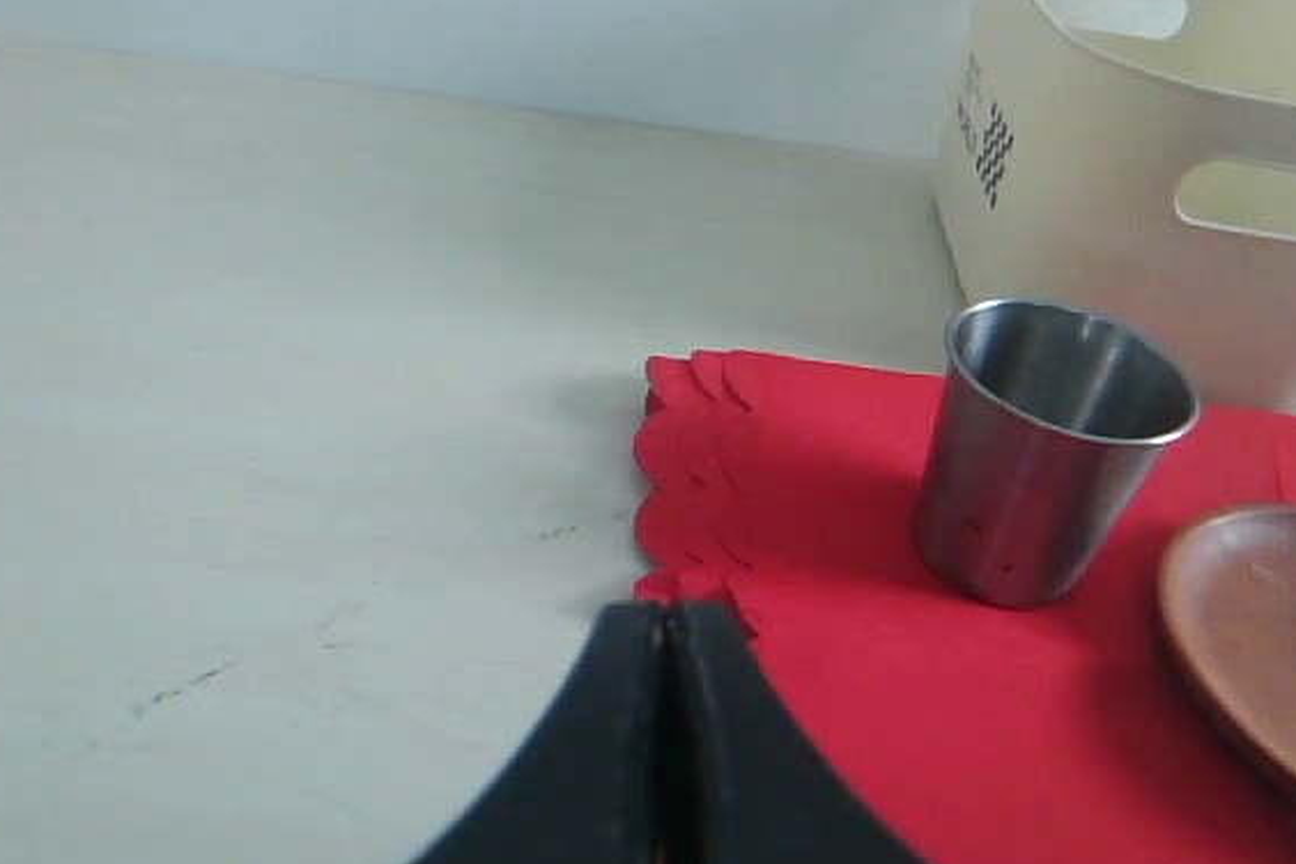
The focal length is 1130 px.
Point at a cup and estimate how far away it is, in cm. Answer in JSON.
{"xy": [1012, 440], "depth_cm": 31.5}
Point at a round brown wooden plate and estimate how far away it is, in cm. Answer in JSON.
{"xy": [1281, 596], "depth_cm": 36.2}
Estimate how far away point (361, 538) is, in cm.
35.5
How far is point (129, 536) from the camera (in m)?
0.345
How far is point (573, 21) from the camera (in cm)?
62.8
